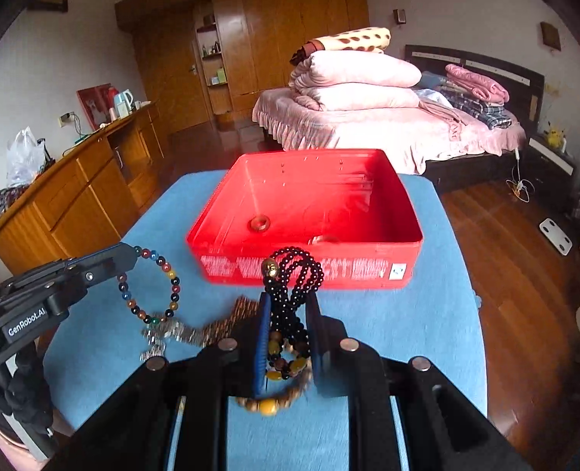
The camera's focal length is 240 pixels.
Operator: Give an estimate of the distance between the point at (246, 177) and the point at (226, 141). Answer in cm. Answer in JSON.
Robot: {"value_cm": 241.6}
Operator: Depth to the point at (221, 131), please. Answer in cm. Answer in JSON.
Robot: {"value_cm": 291.2}
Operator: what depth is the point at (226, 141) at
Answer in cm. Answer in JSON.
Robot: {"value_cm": 252.0}
